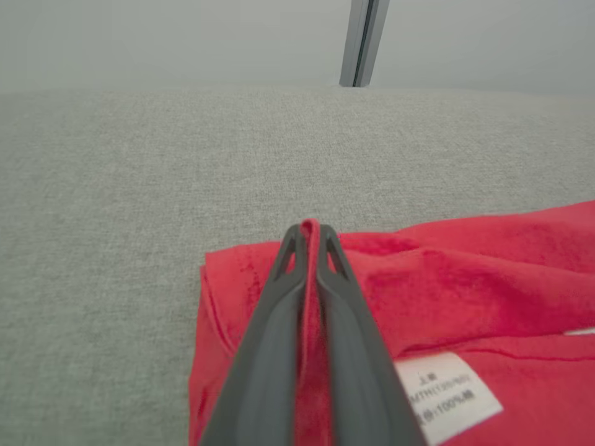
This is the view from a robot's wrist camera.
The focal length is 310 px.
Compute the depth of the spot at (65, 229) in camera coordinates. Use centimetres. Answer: 16.0cm
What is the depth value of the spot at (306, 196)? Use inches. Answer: 7.0in
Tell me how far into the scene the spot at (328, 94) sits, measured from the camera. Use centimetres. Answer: 29.1cm
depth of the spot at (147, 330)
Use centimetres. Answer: 12.4cm
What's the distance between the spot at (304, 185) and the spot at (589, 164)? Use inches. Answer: 8.8in
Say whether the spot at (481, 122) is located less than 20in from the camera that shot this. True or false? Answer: true
